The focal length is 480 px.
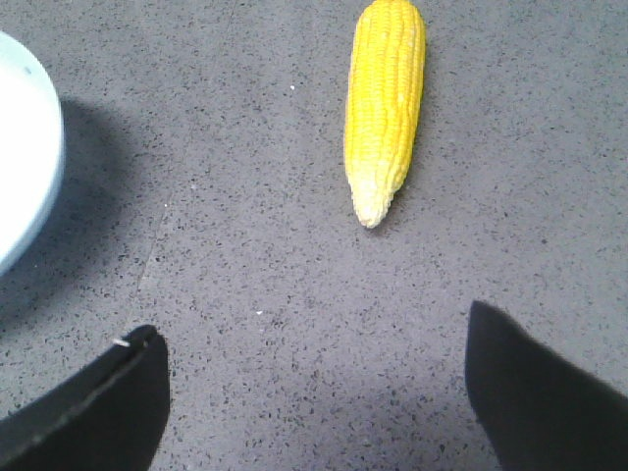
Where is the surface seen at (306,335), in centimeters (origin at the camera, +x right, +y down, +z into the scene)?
(-0.2, 6.1, 26.7)

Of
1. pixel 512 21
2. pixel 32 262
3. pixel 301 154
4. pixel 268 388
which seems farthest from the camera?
pixel 512 21

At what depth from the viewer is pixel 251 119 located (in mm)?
351

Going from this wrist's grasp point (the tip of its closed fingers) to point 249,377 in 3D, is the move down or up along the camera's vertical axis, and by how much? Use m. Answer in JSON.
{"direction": "down", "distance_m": 0.049}

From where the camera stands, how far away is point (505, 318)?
111mm

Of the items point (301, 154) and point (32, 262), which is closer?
point (32, 262)

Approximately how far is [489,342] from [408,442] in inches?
6.22

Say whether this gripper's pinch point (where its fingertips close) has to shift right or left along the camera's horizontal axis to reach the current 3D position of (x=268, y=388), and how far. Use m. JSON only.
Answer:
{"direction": "left", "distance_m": 0.025}

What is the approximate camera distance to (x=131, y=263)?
289mm

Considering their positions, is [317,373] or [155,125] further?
[155,125]

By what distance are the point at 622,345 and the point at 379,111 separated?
188mm

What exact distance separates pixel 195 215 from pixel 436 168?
16.2 centimetres

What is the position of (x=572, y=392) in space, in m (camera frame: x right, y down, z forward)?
(0.043, 0.027, 0.079)

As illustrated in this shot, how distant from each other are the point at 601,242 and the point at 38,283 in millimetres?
335

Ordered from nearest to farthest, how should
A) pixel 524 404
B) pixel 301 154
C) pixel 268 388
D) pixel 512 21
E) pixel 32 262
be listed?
pixel 524 404 < pixel 268 388 < pixel 32 262 < pixel 301 154 < pixel 512 21

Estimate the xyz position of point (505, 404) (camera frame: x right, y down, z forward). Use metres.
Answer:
(0.039, 0.036, 0.098)

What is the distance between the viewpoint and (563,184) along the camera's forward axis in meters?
0.320

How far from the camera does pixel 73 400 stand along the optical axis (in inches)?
3.18

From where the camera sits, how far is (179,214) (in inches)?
12.10

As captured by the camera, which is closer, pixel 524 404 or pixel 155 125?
pixel 524 404

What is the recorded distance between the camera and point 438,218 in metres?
0.307

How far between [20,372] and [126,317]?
0.058 m

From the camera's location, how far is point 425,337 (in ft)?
0.873

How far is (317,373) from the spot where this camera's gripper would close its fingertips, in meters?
0.147

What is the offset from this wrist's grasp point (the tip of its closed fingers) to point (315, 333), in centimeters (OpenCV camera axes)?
(-0.1, 2.8, 15.1)

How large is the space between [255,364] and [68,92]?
0.830 feet

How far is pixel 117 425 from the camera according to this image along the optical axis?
89 mm
